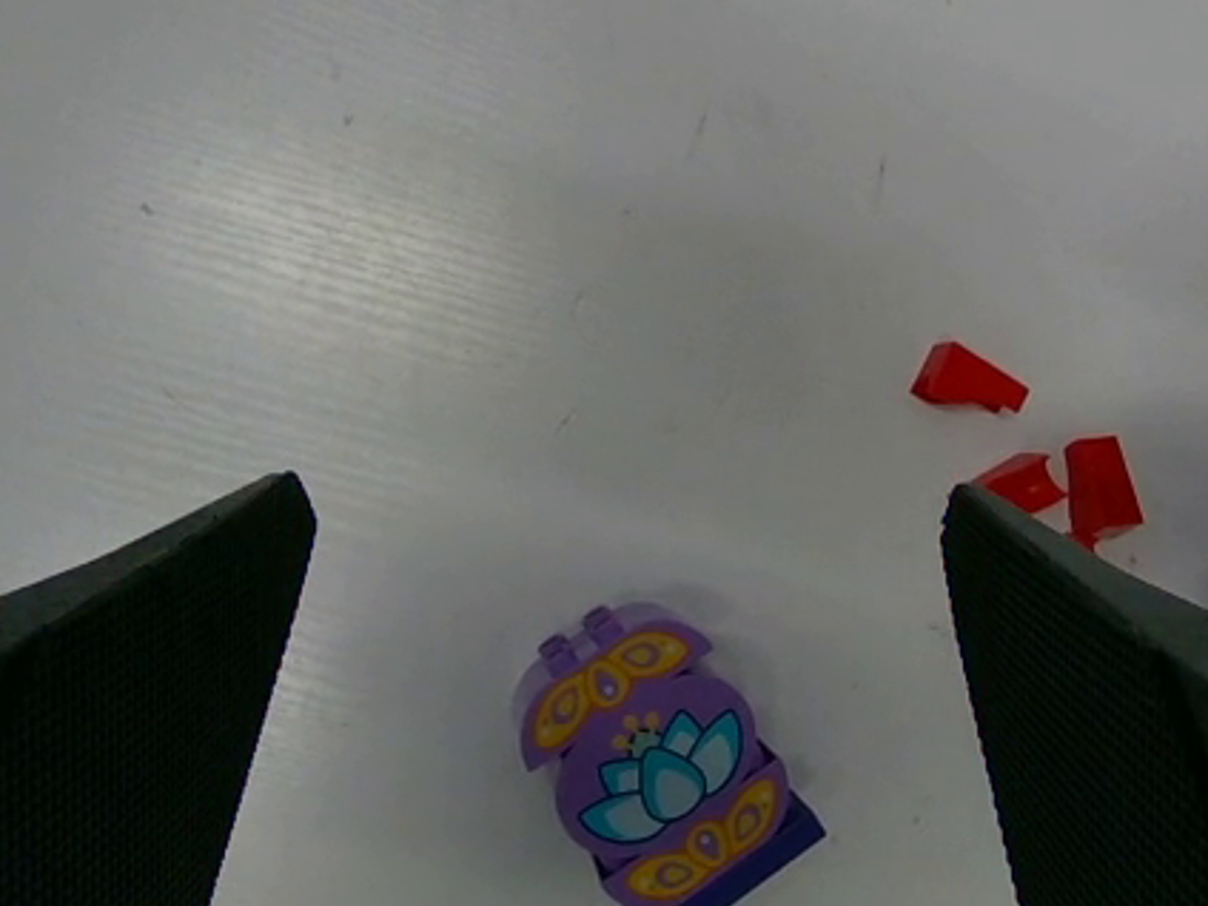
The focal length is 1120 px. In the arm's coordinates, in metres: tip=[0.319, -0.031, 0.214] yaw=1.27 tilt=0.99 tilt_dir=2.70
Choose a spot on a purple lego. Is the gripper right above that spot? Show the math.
Purple lego: pixel (685, 813)
Spot straight below the gripper: (513, 480)
Gap right in the picture ~ 0.050 m
Gap up in the picture ~ -0.097 m
Picture right, in the arm's axes = (cos(yaw), sin(yaw)) = (cos(1.27), sin(1.27)) = (0.296, 0.955)
Picture up, in the arm's axes = (-sin(yaw), cos(yaw)) = (-0.955, 0.296)
Move = gap right * picture right + gap up * picture up = 0.050 * (0.296, 0.955) + (-0.097) * (-0.955, 0.296) = (0.107, 0.019) m
New position = tip + move = (0.319, -0.031) + (0.107, 0.019) = (0.426, -0.012) m
Distance to move = sqrt(0.107**2 + 0.019**2) = 0.109 m
Lined up (within 0.02 m)? 0.109 >= 0.02, so no
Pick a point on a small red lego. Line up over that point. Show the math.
Small red lego: pixel (958, 380)
Spot straight below the gripper: (513, 480)
Gap right in the picture ~ 0.144 m
Gap up in the picture ~ 0.034 m
Picture right, in the arm's axes = (cos(yaw), sin(yaw)) = (cos(1.27), sin(1.27)) = (0.296, 0.955)
Picture up, in the arm's axes = (-sin(yaw), cos(yaw)) = (-0.955, 0.296)
Move = gap right * picture right + gap up * picture up = 0.144 * (0.296, 0.955) + 0.034 * (-0.955, 0.296) = (0.010, 0.148) m
New position = tip + move = (0.319, -0.031) + (0.010, 0.148) = (0.329, 0.117) m
Distance to move = sqrt(0.010**2 + 0.148**2) = 0.148 m
Lined up already (within 0.02 m)? 0.148 >= 0.02, so no
